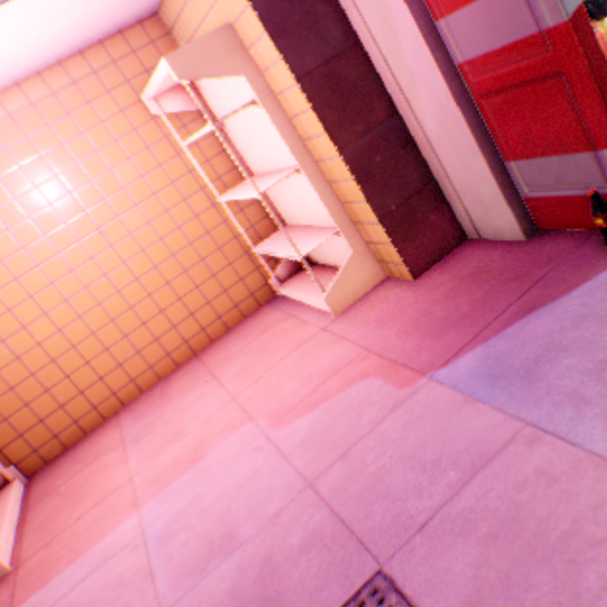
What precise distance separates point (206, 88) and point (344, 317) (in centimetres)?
221

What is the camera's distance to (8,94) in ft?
16.3

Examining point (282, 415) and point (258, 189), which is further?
point (258, 189)

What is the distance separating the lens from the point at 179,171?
541 cm

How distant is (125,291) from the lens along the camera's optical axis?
5.41 m

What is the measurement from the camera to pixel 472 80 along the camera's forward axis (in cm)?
326

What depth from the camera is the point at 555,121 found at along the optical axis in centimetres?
290

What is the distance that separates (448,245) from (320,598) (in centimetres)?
262

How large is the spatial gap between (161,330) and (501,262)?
3.08 metres

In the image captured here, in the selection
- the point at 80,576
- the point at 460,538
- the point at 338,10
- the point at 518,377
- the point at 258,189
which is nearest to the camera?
the point at 460,538

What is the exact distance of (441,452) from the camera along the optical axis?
2469 millimetres

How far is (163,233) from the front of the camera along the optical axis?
214 inches

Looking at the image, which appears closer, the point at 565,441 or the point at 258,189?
the point at 565,441

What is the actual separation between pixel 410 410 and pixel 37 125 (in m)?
3.80

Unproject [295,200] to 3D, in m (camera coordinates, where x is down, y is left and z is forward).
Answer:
(-0.83, 0.03, 4.97)

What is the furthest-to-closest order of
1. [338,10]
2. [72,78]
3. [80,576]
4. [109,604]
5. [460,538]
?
[72,78] > [338,10] > [80,576] > [109,604] > [460,538]

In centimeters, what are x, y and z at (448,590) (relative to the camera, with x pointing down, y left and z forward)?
(88, -46, 190)

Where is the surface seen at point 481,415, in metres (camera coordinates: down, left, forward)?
(0.46, -0.75, 2.50)

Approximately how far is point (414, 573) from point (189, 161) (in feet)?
13.7

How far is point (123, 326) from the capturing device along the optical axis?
5442 mm

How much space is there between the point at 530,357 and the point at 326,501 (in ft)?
3.50

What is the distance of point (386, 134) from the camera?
13.0 feet

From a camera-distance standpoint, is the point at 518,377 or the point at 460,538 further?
the point at 518,377
